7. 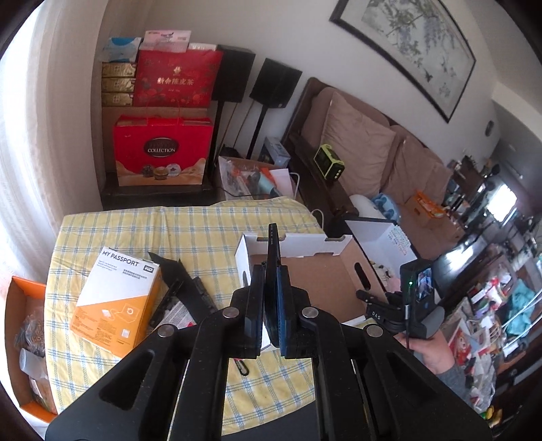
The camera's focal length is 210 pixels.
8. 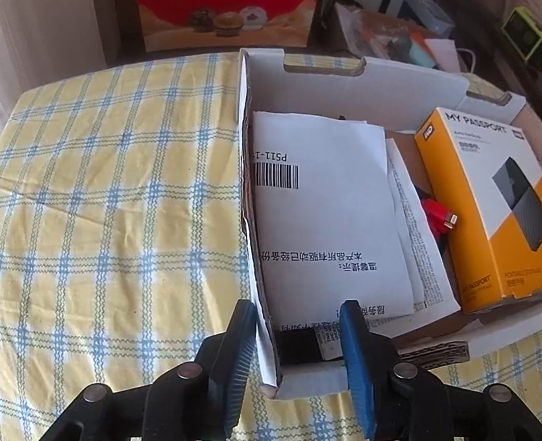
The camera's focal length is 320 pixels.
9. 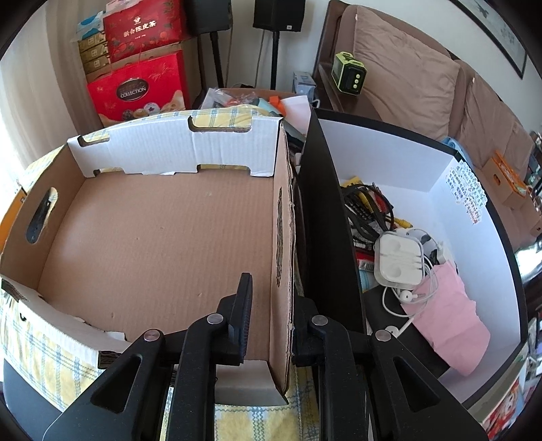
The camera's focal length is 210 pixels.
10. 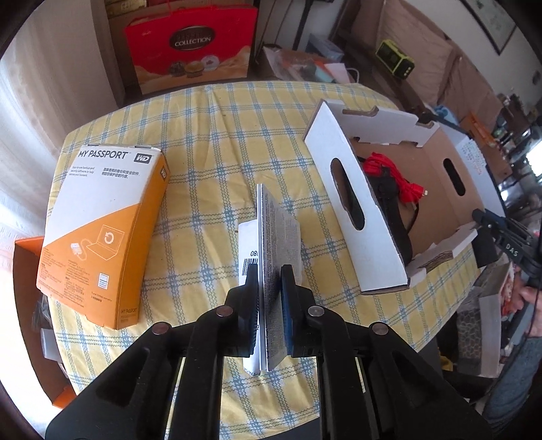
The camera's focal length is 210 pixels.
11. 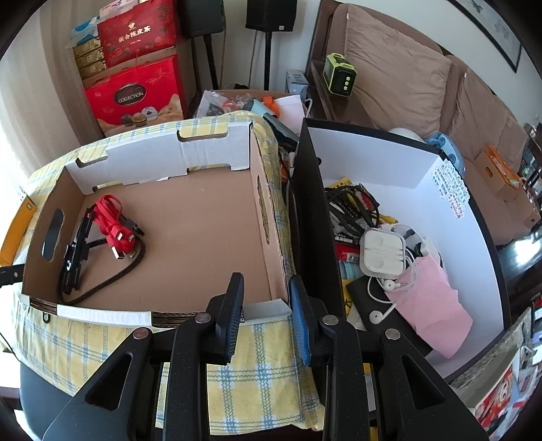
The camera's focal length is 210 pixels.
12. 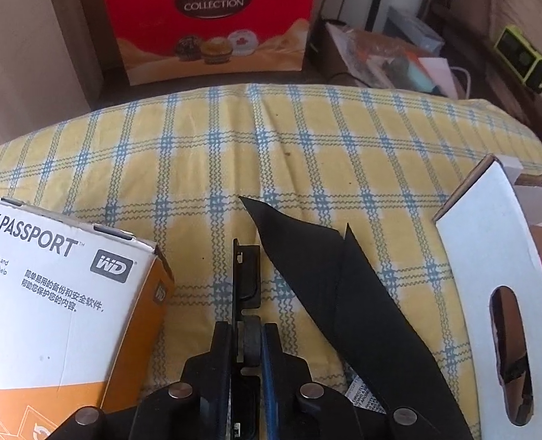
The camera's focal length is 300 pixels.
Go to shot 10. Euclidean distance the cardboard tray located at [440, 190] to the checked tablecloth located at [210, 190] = 344 mm
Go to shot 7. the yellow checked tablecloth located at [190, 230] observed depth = 375 mm
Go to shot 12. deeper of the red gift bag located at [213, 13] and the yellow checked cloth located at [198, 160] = The red gift bag
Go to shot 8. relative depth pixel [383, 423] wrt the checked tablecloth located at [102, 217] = -120 mm
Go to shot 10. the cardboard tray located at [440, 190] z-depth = 256 mm
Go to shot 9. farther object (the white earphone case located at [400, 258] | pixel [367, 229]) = Pixel [367, 229]
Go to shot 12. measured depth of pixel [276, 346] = 97 mm
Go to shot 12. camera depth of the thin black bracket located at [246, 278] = 134 mm
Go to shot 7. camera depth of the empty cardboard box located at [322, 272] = 410 mm
